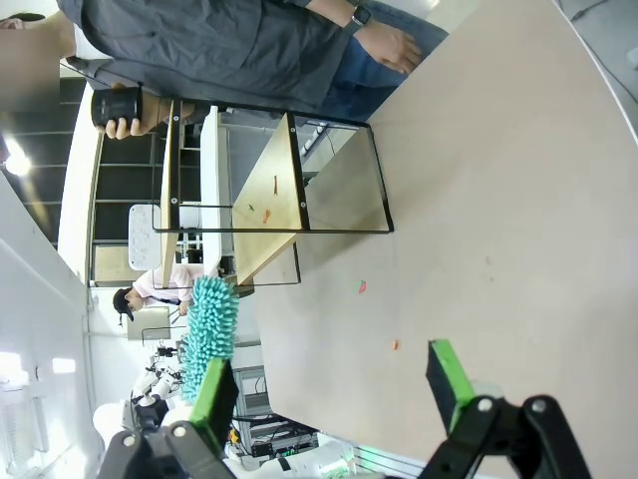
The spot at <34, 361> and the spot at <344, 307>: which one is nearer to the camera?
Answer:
The spot at <344, 307>.
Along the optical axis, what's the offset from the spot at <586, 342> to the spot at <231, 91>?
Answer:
~41.2cm.
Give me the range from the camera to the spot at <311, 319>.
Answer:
~85.4cm.
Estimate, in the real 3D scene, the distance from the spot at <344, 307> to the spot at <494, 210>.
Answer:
~39.5cm.
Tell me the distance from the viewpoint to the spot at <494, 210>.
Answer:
~39.1cm.
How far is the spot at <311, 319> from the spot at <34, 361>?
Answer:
~353.5cm.
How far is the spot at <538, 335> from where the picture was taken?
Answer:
~33.4cm.
